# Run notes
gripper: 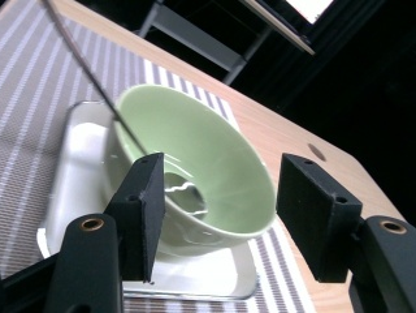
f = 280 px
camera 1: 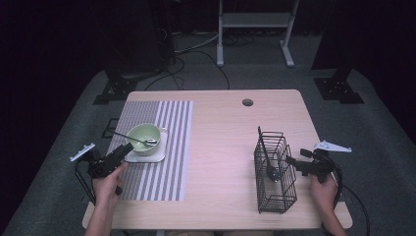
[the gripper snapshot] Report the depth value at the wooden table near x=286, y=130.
56 cm
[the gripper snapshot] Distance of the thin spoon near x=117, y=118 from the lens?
15 cm
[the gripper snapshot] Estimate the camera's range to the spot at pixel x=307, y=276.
28 cm
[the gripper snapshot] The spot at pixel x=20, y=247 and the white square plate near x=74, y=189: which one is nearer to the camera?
the spot at pixel x=20, y=247
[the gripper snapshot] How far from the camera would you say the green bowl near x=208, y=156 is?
24 cm
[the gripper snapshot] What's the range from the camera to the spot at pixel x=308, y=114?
174 cm
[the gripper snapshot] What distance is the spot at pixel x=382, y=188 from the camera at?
148 cm
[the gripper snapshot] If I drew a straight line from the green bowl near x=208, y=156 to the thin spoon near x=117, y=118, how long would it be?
11 cm
